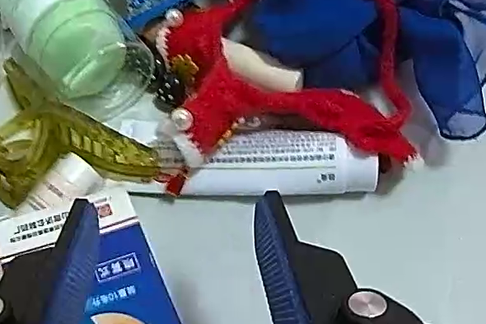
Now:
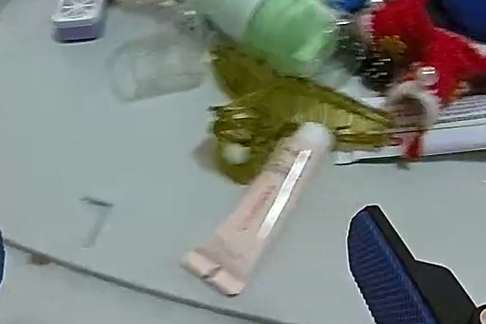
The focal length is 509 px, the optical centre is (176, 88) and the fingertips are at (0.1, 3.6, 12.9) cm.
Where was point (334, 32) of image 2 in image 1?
[117, 51]
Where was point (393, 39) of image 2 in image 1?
[185, 59]
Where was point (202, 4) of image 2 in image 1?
[0, 12]
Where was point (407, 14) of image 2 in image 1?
[202, 33]
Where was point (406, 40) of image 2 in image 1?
[198, 62]
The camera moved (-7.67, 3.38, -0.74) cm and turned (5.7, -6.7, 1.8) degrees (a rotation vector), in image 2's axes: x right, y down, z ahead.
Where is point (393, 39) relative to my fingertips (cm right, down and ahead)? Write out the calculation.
Same point in image 1: (185, 59)
Lens distortion: too large to triangulate
Estimated depth ≈ 23.7 cm
Right of the camera ≈ 10.8 cm
Down from the camera ≈ -2.5 cm
Offset = (right, down, depth) - fingertips = (10.8, -2.5, 23.7) - (0.1, 3.6, 12.9) = (10.7, -6.1, 10.8) cm
Between the fingers? no
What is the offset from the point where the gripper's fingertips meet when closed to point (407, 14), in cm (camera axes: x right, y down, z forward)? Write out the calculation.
Same point in image 1: (202, 33)
Lens distortion: too large to triangulate
Estimated depth ≈ 23.3 cm
Right of the camera ≈ 11.5 cm
Down from the camera ≈ -3.7 cm
Offset = (right, down, depth) - fingertips = (11.5, -3.7, 23.3) - (0.1, 3.6, 12.9) = (11.4, -7.3, 10.4) cm
Between the fingers? no
